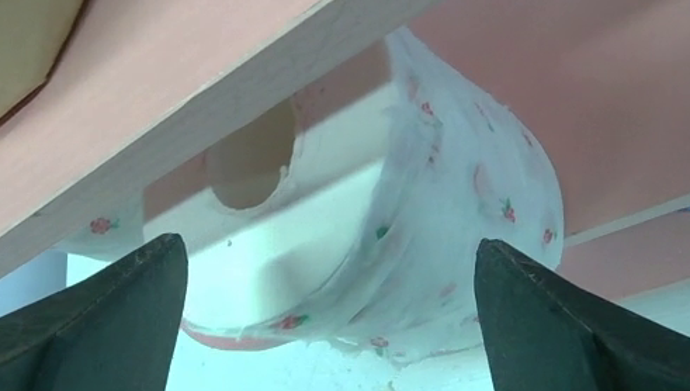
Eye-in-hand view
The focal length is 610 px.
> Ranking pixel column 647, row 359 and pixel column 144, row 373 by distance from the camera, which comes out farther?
Pixel column 144, row 373.
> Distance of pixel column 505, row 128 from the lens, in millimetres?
Approx. 212 millimeters.
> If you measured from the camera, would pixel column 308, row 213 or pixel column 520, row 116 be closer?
Pixel column 308, row 213.
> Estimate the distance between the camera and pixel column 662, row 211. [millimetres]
Approx. 223 millimeters.
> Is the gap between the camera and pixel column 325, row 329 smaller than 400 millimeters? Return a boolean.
True
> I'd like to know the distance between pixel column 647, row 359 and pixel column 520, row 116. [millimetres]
Approx. 193 millimeters.
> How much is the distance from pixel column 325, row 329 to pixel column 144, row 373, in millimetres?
Approx. 64 millimeters.
